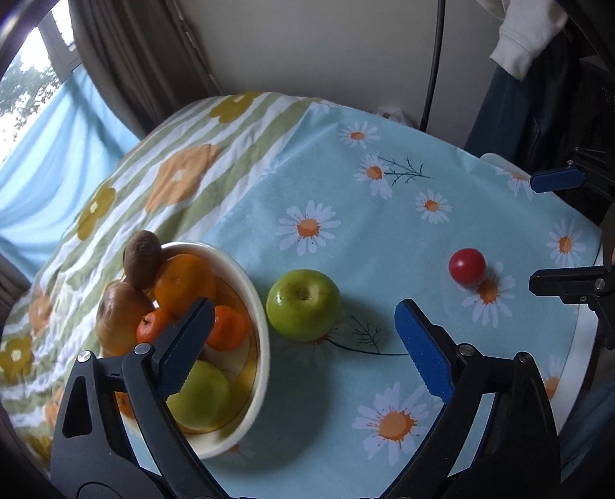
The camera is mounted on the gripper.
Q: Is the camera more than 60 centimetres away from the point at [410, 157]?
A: No.
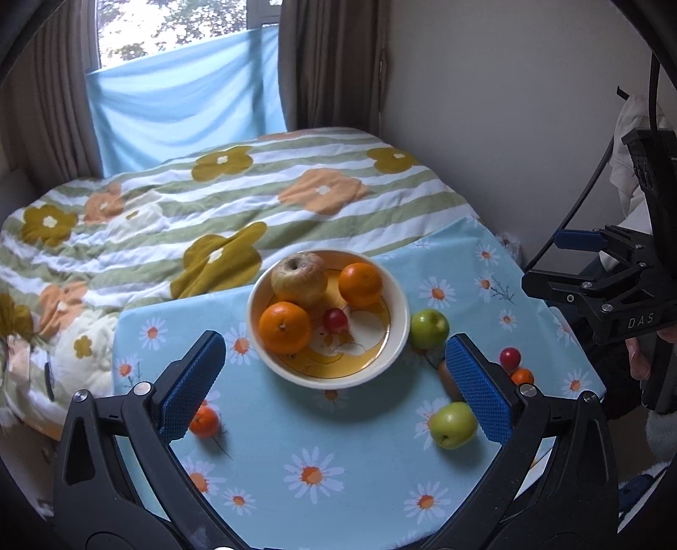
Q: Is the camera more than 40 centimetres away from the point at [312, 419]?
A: No.
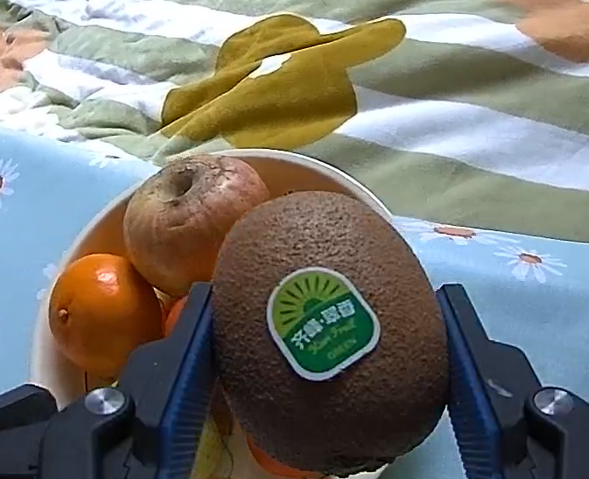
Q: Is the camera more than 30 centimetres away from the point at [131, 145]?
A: Yes.
